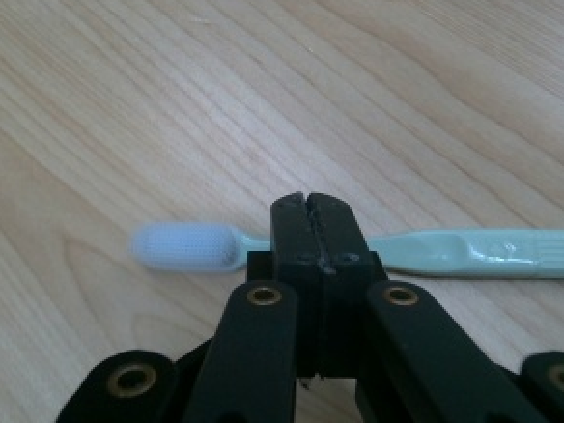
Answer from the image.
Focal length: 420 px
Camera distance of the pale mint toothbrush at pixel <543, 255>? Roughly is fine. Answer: 105 millimeters
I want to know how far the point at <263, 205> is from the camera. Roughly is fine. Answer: 119 millimeters
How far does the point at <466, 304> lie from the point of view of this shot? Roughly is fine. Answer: 109 millimeters
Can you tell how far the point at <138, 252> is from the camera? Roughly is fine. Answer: 113 millimeters
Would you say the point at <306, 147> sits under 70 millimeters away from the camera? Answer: no
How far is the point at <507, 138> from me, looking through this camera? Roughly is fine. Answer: 123 millimeters
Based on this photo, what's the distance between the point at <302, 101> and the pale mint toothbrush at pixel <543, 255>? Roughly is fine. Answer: 78 millimeters
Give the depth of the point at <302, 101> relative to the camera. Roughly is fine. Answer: 129 millimeters
